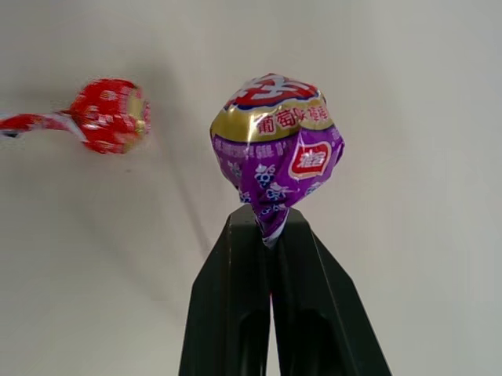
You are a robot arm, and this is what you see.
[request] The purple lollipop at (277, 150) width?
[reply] 3 cm
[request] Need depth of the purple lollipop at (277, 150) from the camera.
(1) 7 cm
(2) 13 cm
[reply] (1)
